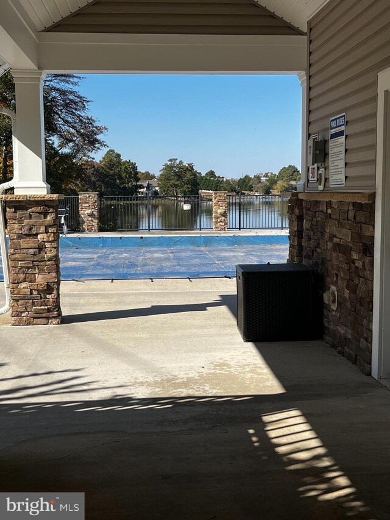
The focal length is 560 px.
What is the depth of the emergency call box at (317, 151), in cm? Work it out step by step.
Edges: (314, 138), (314, 165)
True size: about 26.7 cm
Size in pixels = 165 - 138 = 27 px
Distance = focal length * true size / size in pixels = 560 * 26.7 / 27 = 553.8 cm
